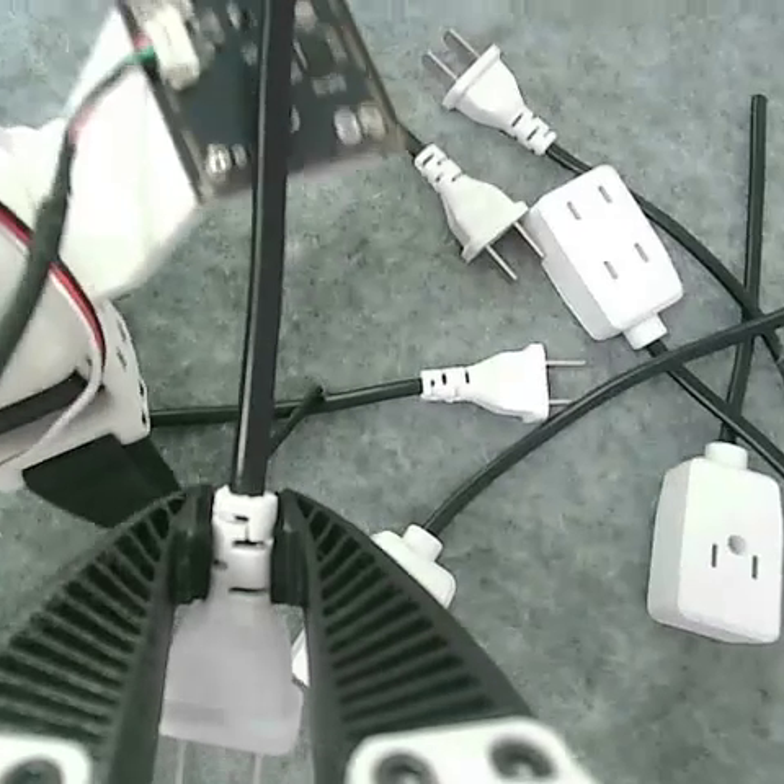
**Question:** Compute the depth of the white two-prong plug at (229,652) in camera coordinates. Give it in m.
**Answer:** The camera is 0.127 metres from the white two-prong plug at (229,652).

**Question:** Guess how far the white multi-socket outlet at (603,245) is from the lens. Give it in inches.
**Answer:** Estimated at 9.1 inches.

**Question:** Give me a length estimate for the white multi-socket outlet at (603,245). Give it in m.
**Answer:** It's about 0.058 metres long.

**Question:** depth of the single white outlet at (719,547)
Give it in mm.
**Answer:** That's 213 millimetres.

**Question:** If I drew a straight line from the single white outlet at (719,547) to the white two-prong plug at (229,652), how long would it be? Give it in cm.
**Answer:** Around 15.9 centimetres, point to point.

